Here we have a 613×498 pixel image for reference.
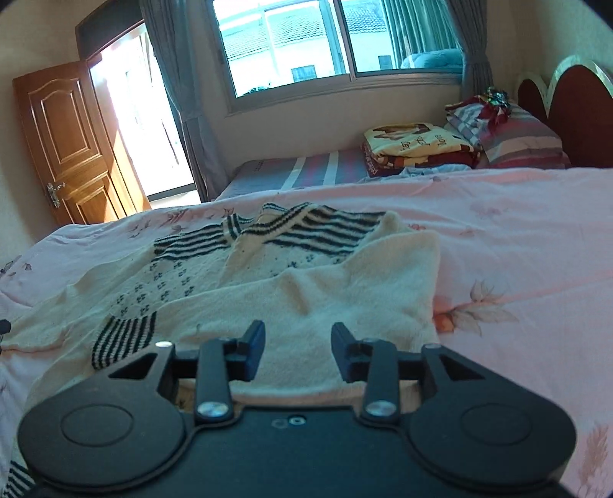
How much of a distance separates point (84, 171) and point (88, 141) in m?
0.267

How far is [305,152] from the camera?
5.992 feet

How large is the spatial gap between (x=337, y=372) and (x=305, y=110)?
1.839 metres

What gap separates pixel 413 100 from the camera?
1.528m

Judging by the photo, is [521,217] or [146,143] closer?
[521,217]

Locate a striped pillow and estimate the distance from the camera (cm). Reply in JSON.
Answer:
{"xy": [517, 134], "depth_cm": 88.8}

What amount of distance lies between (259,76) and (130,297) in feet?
6.356

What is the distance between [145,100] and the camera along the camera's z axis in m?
2.923

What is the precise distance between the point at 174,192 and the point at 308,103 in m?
2.151

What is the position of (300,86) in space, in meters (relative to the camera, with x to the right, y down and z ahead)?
(0.005, -1.161, 1.630)

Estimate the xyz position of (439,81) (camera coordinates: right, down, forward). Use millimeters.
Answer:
(908, -1181, 1430)

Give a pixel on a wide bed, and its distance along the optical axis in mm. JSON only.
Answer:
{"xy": [517, 237], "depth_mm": 257}

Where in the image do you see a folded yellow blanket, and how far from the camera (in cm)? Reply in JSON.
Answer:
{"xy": [413, 141], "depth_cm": 118.7}

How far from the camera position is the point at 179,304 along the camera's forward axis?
28.7 cm

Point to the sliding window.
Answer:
[326, 41]

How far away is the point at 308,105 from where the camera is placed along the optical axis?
1.662 metres

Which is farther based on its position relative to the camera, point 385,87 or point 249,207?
point 385,87

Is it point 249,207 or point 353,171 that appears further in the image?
point 353,171

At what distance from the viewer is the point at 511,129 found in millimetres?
906

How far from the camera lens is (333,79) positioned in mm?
1579

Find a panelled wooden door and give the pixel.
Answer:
(64, 141)

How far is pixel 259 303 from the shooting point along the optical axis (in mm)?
267

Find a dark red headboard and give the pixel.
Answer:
(575,115)
